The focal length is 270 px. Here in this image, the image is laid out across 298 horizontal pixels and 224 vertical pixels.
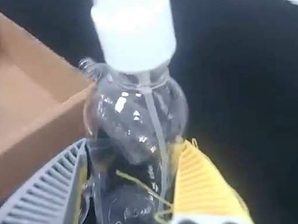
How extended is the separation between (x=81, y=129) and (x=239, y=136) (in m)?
0.15

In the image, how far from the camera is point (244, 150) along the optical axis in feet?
0.84

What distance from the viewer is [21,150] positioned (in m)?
0.17

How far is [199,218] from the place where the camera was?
8.1cm

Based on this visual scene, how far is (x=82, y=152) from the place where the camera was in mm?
110

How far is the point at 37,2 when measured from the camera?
391 mm

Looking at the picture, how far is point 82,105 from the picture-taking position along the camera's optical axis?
191mm

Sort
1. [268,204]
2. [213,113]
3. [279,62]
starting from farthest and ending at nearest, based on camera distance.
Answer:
[279,62] → [213,113] → [268,204]

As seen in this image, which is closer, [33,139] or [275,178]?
[33,139]

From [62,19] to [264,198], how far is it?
330 millimetres

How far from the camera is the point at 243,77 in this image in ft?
1.13

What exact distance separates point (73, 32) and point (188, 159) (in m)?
0.30

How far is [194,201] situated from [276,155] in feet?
0.64

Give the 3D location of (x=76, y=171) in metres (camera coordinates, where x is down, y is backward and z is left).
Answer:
(0.023, -0.101, 0.027)

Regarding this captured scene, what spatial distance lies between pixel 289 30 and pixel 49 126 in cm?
44.0

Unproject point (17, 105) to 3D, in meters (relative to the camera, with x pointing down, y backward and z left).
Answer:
(-0.006, -0.241, 0.122)

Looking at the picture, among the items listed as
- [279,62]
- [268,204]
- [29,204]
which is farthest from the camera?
[279,62]

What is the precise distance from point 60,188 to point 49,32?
300 millimetres

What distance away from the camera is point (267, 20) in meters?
0.47

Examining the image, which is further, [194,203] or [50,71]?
[50,71]

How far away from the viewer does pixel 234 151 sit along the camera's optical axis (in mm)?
253

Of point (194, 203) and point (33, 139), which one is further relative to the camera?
point (33, 139)

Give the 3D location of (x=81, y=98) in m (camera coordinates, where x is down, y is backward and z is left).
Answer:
(-0.010, -0.189, 0.049)
